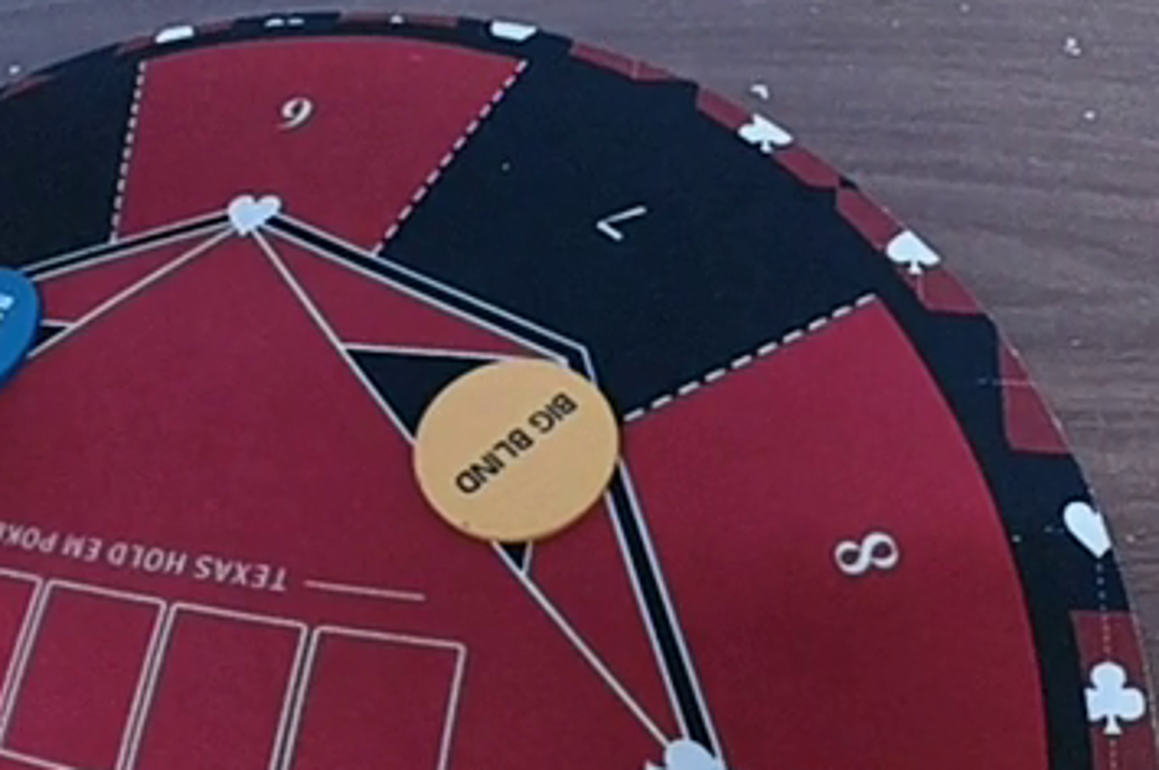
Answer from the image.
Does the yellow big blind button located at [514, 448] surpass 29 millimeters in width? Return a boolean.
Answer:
true
